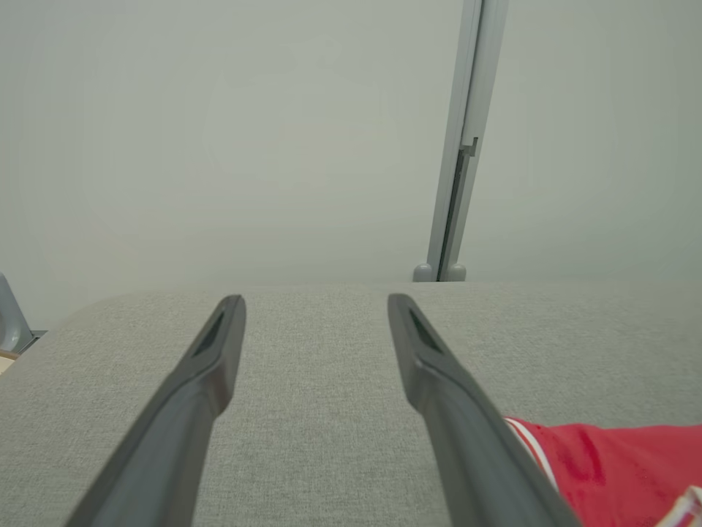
Seen from the camera, the spot at pixel (213, 241) lies at a depth of 74.1 centimetres.
From the lens, the spot at pixel (566, 350) is about 33.7 centimetres away.
From where the picture was taken, the spot at pixel (662, 385) is about 29.7 centimetres away.
Depth-wise, of the spot at pixel (554, 172) and the spot at pixel (66, 37), the nearer is the spot at pixel (66, 37).
From where the picture was taken, the spot at pixel (640, 234) is about 81.4 centimetres away.
From the lens, the spot at pixel (539, 309) is about 40.8 centimetres away.
